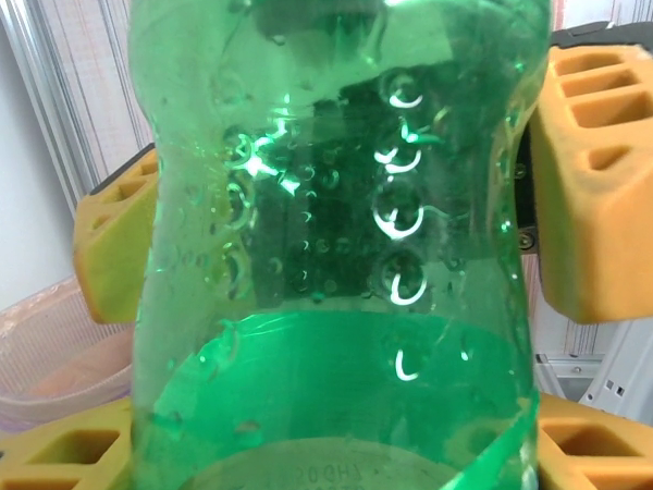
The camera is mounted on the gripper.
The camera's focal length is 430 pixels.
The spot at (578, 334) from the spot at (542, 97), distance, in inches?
31.5 in
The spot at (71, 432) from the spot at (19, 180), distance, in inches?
31.7 in
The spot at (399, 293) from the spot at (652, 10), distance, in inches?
27.3 in
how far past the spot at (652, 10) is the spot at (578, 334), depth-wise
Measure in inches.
8.0 in
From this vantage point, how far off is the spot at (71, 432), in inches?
3.0 in
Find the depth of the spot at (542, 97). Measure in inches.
3.1 in
